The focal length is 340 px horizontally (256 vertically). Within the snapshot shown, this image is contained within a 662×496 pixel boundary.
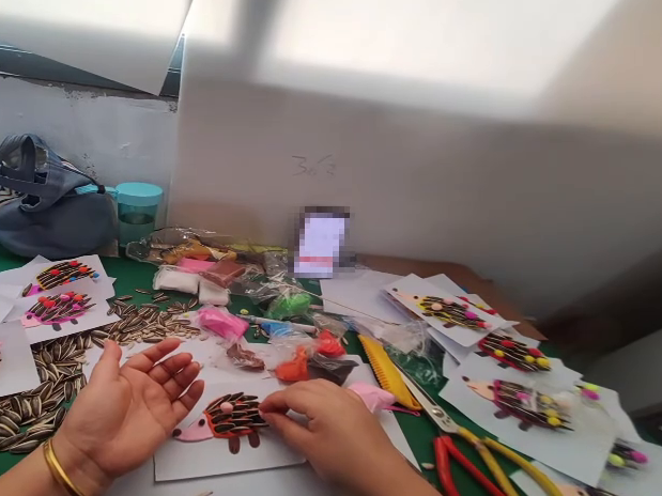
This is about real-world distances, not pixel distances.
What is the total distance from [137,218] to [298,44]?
14.97 inches

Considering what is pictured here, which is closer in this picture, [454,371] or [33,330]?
[33,330]

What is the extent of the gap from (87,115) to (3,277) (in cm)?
34.0

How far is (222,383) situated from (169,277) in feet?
0.71

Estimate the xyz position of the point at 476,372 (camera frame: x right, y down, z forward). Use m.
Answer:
(0.174, 0.216, 0.544)

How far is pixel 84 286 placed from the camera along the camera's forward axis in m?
0.40

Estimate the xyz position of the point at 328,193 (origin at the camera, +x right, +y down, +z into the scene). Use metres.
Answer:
(-0.009, -0.120, 0.611)

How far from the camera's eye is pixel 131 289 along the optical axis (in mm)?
451

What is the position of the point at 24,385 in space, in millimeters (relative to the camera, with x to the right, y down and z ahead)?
(-304, 192, 267)

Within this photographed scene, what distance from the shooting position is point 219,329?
44.6 centimetres

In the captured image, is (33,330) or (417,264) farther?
(417,264)

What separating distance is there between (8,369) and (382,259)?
63.9cm

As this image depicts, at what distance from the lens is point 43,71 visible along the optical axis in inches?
14.02

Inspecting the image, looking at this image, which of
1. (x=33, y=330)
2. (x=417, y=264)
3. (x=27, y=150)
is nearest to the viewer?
(x=33, y=330)

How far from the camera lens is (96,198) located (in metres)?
0.45

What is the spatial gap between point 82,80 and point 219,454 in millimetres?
618

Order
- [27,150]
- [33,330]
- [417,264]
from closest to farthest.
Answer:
[33,330] → [27,150] → [417,264]

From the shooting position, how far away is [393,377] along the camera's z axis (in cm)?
47.9

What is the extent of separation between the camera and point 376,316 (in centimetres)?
57.0

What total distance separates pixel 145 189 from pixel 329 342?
39.3 cm

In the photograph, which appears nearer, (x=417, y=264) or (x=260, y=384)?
(x=260, y=384)

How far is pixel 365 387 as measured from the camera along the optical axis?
0.43m

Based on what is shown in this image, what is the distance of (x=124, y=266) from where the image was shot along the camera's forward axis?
51.3cm
